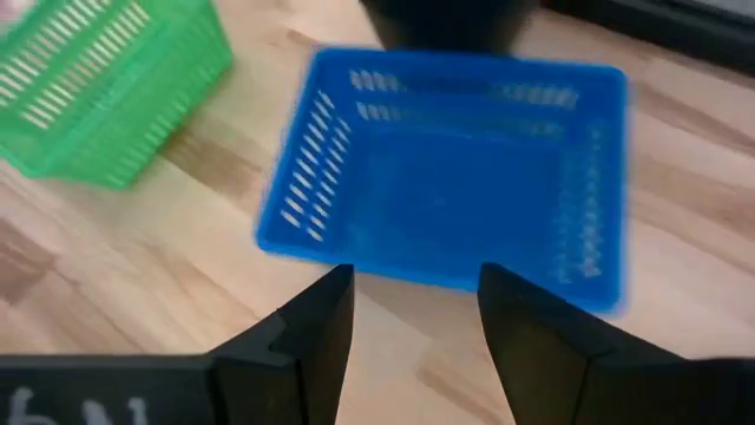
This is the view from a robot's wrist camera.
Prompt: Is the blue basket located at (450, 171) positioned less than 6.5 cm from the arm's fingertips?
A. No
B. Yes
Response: A.

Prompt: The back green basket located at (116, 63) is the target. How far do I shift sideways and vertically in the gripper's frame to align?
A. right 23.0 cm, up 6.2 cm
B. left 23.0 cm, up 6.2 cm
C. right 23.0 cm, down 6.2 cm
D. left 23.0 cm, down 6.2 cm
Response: B.

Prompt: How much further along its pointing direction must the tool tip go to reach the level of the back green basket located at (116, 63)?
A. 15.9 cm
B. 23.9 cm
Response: B.

